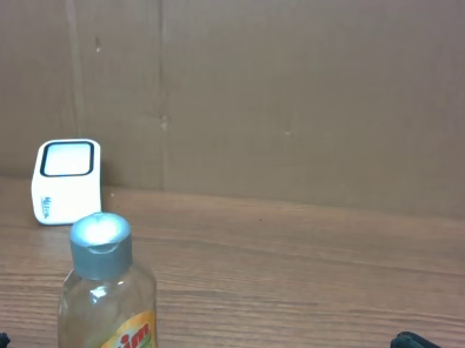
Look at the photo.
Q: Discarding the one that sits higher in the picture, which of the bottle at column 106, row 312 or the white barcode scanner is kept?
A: the bottle
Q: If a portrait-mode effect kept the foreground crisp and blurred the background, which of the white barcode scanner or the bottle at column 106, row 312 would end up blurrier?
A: the white barcode scanner
